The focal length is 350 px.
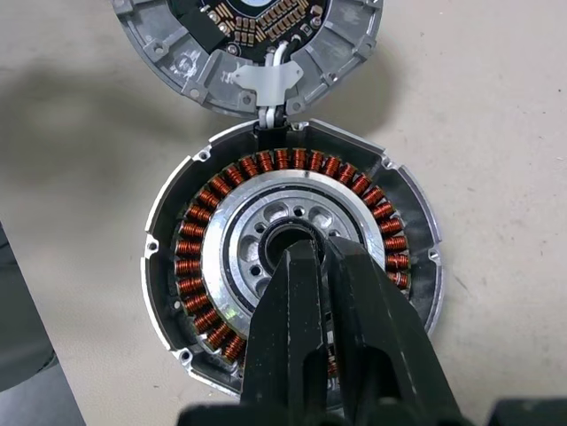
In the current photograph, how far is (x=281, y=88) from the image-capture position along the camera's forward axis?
4.74 inches

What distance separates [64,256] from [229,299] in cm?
7.1

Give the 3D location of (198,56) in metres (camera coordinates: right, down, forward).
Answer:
(-0.027, -0.052, 0.116)

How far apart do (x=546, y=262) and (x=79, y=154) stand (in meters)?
0.203

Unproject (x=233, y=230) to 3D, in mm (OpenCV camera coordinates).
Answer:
(-15, 6, 119)

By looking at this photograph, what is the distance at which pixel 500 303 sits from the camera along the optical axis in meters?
0.141

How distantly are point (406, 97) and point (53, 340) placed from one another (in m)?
0.178

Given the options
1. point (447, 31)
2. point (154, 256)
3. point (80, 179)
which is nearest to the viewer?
point (154, 256)

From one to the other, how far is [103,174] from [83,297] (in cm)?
5.0

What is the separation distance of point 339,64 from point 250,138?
0.042 m

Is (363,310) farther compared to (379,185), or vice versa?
(379,185)

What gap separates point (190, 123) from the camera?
15.3cm

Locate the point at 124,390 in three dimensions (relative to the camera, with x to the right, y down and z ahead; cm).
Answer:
(-5.5, 6.3, 12.4)

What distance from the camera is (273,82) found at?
120mm

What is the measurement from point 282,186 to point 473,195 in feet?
0.296

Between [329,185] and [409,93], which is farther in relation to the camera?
[409,93]

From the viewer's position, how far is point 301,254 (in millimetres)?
86

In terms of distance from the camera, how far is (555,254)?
14.9cm

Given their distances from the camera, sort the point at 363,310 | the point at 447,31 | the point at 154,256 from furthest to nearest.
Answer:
the point at 447,31 → the point at 154,256 → the point at 363,310

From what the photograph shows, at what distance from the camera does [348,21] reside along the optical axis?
0.126 meters

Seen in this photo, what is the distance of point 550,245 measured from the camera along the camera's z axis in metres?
0.150

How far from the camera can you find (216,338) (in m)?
0.111

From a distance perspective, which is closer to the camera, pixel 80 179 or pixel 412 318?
pixel 412 318
